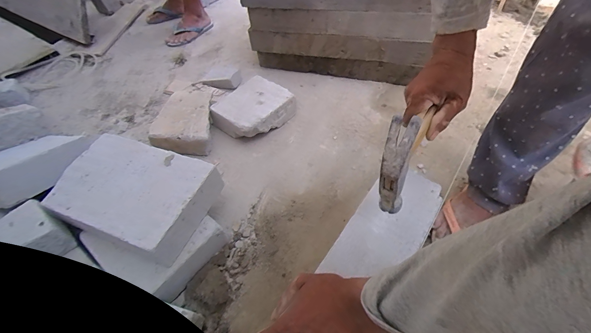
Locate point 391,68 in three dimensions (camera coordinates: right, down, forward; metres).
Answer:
(0.308, -0.314, 0.909)

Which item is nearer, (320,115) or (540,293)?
(540,293)

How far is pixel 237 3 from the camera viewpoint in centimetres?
145.8

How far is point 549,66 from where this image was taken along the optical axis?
14.91 inches

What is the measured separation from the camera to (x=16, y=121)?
68.3 cm

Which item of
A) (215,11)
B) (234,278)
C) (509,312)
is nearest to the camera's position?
(509,312)

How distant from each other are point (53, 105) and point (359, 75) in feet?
3.603

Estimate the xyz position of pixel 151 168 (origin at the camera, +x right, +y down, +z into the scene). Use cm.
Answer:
(-29.8, 0.4, 58.9)

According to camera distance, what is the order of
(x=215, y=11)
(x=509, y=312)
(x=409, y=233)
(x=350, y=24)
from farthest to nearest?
(x=215, y=11), (x=350, y=24), (x=409, y=233), (x=509, y=312)

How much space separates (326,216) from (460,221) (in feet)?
0.894

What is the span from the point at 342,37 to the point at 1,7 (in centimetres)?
213.1

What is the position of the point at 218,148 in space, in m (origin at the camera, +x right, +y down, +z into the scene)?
(-0.224, -0.054, 0.824)

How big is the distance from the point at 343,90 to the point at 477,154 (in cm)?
49.4

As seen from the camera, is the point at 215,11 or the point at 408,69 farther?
the point at 215,11

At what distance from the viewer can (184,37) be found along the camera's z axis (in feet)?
4.112

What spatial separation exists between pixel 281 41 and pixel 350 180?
535 mm

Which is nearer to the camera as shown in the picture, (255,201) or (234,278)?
(234,278)

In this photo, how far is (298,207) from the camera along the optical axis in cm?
67.7

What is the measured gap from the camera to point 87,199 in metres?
0.549

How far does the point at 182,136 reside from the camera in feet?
2.509

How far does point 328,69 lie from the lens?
995 mm

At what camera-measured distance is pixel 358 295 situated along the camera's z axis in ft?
0.997

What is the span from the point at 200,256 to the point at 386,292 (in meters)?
0.417
